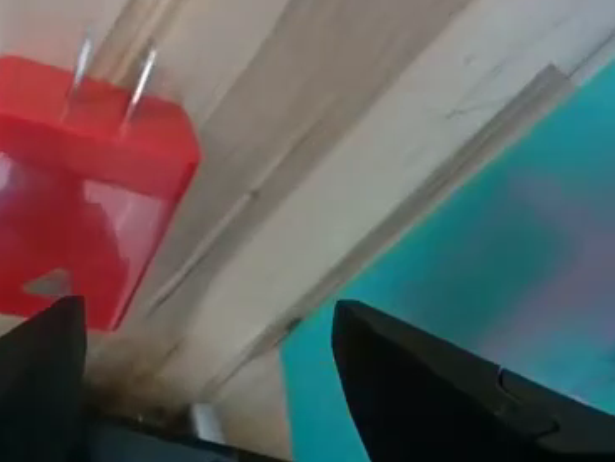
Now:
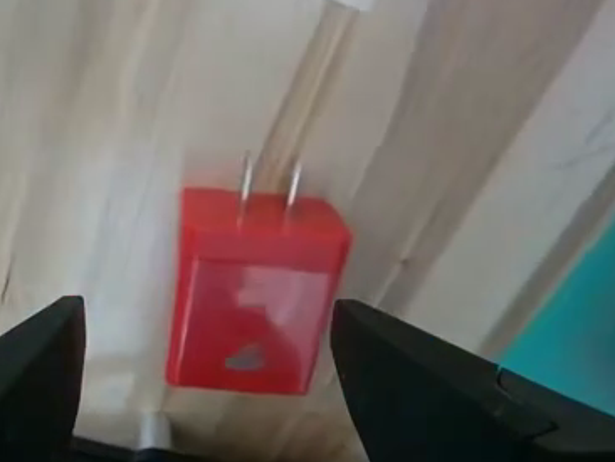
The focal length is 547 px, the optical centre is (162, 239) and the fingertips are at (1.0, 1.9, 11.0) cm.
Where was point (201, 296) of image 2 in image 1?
[1, 199]
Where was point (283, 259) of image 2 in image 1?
[113, 171]
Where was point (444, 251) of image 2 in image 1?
[298, 187]
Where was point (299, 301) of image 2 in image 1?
[126, 224]
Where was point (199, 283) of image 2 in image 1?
[0, 183]
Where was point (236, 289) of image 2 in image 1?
[48, 198]
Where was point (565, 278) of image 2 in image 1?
[404, 234]
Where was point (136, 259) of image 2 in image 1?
out of view
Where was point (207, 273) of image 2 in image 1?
[13, 172]
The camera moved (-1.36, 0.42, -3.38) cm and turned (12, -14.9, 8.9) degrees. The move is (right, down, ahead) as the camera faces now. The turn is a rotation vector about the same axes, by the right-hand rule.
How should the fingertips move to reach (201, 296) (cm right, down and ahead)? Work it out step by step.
Same point in image 1: (1, 199)
Lens distortion: small
Corrected for the turn = (1, 199) rotated by (-12, 14.9, -8.9) degrees = (151, 327)
Disparity in x = 151 - 201 = -50 px
Pixels from centre = 151 - 162 = -11 px
Depth = (focal length · move right - pixels from centre · move ahead) / disparity = (547 · (-1.36) - (-11) · (-3.38)) / (-50) = (-743.92 - 37.18) / (-50) = -781.1 / (-50) = 15.6 cm
Right of the camera = (x - centre x) · depth / focal length = (201 - 162) · 15.6 / 547 = 1.1 cm
Down from the camera = (y - centre y) · depth / focal length = (296 - 239) · 15.6 / 547 = 1.6 cm
Offset = (right, down, depth) - fingertips = (1.1, 1.6, 15.6) - (1.0, 1.9, 11.0) = (0.1, -0.3, 4.6) cm
Between the fingers? no
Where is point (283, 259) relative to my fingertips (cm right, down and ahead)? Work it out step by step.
Same point in image 1: (113, 171)
Lens distortion: small
Corrected for the turn = (113, 171) rotated by (-12, 14.9, -8.9) degrees = (255, 283)
Disparity in x = 255 - 283 = -28 px
Pixels from centre = 255 - 162 = 93 px
Depth = (focal length · move right - pixels from centre · move ahead) / disparity = (547 · (-1.36) - 93 · (-3.38)) / (-28) = (-743.92 - (-314.34)) / (-28) = -429.58 / (-28) = 15.3 cm
Right of the camera = (x - centre x) · depth / focal length = (283 - 162) · 15.3 / 547 = 3.4 cm
Down from the camera = (y - centre y) · depth / focal length = (259 - 239) · 15.3 / 547 = 0.6 cm
Offset = (right, down, depth) - fingertips = (3.4, 0.6, 15.3) - (1.0, 1.9, 11.0) = (2.4, -1.3, 4.3) cm
Between the fingers? no
